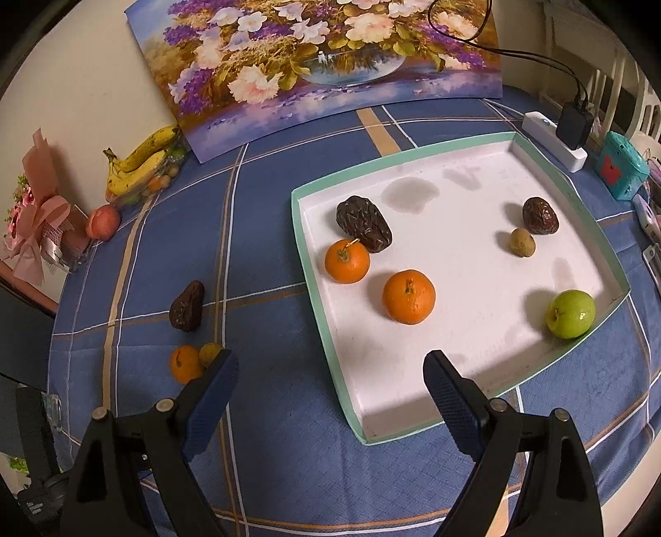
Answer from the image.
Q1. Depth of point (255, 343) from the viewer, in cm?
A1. That's 21.4 cm.

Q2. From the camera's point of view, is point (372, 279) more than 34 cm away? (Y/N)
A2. N

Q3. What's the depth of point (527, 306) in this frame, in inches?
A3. Approximately 6.5 in.

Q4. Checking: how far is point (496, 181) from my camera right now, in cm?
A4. Somewhere near 22.1 cm.

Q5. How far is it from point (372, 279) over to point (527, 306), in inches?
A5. I get 5.5 in.

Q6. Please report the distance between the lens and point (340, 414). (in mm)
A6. It's 172 mm away.

